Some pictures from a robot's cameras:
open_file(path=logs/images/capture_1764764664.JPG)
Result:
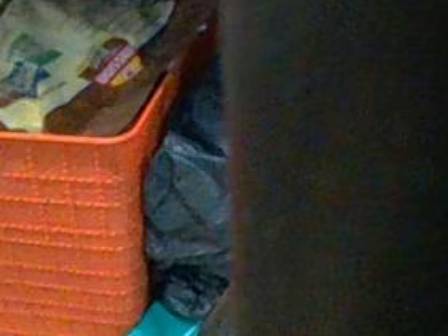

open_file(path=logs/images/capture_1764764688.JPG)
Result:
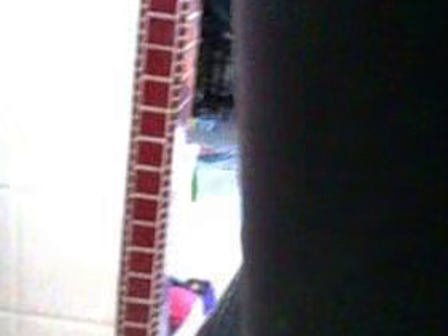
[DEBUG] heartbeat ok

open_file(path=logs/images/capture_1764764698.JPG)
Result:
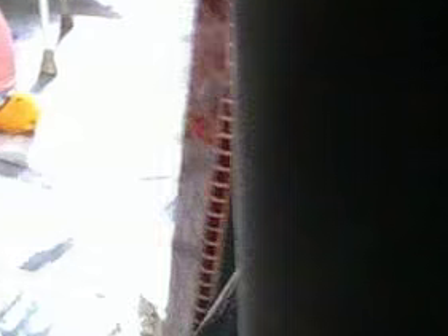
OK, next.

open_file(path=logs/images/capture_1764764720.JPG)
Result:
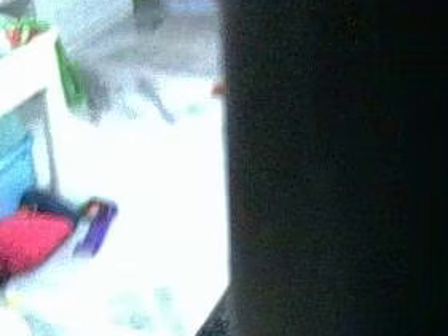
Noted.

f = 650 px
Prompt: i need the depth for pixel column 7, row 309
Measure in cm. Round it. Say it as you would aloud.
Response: One hundred twenty-two centimetres

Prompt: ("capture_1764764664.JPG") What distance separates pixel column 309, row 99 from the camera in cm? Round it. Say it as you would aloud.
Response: Six centimetres

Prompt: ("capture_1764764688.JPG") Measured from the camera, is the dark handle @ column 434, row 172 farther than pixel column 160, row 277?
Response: Nope

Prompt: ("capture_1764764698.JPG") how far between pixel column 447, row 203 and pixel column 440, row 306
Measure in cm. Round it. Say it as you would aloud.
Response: One centimetre

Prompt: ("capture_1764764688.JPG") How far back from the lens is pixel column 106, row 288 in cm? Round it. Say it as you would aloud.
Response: One hundred fifteen centimetres

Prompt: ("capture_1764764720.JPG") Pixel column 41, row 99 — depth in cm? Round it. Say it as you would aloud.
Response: One hundred thirty-two centimetres

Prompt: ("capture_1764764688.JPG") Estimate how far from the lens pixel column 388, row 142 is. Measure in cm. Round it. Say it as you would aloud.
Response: Six centimetres

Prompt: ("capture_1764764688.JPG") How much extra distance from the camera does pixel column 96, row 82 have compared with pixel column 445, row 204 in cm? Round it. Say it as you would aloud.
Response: Ninety-nine centimetres

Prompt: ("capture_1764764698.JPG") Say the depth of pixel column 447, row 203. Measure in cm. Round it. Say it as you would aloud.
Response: Six centimetres

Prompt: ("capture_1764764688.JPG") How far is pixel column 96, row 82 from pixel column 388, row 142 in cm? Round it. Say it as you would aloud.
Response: One hundred two centimetres

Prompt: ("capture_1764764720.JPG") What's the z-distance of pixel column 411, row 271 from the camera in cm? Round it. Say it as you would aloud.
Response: Six centimetres

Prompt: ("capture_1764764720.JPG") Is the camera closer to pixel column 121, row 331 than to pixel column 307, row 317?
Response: Nope

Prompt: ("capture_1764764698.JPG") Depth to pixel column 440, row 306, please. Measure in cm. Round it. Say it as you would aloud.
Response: Six centimetres

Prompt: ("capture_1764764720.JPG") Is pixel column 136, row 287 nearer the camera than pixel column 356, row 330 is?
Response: Nope

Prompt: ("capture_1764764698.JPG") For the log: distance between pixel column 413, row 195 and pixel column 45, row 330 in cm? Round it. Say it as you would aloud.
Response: One hundred twenty-four centimetres

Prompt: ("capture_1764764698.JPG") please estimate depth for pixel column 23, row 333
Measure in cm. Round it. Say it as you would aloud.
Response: One hundred twenty-one centimetres

